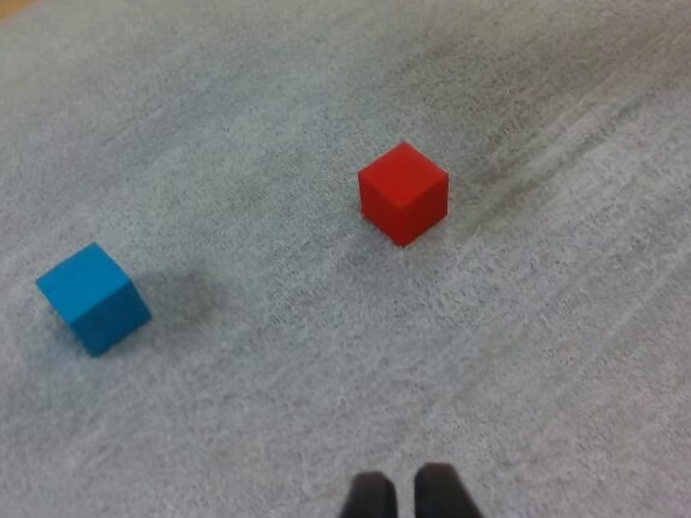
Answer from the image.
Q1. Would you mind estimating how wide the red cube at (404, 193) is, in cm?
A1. Around 5.5 centimetres across.

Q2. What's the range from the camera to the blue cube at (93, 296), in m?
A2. The blue cube at (93, 296) sits about 0.392 metres away.

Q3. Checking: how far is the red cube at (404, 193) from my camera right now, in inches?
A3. Its depth is about 16.6 inches.

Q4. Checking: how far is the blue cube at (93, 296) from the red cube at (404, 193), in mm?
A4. Around 179 millimetres.

